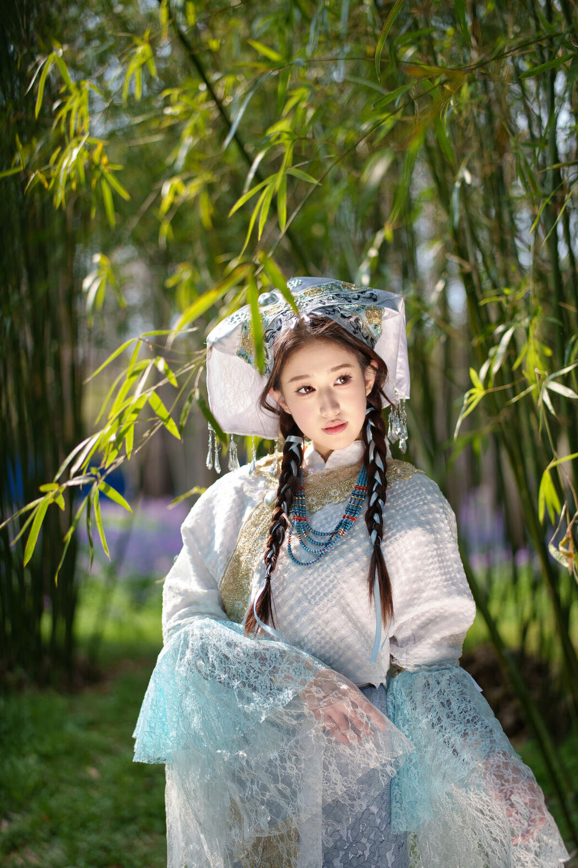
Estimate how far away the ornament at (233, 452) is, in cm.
195.0
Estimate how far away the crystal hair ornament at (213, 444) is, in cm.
194.0
